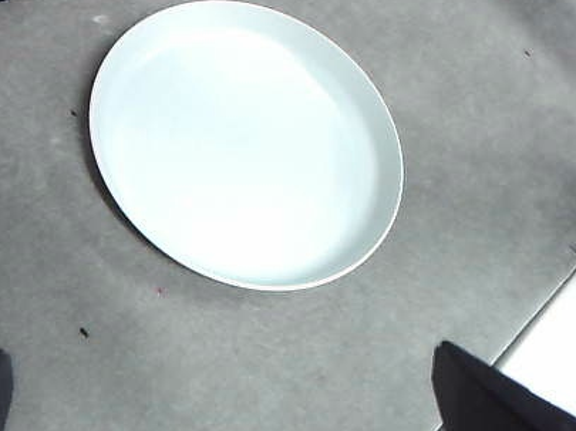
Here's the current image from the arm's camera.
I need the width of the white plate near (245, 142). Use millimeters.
It measures about 186 millimeters.
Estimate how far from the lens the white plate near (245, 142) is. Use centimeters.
Close to 37.9 centimeters.
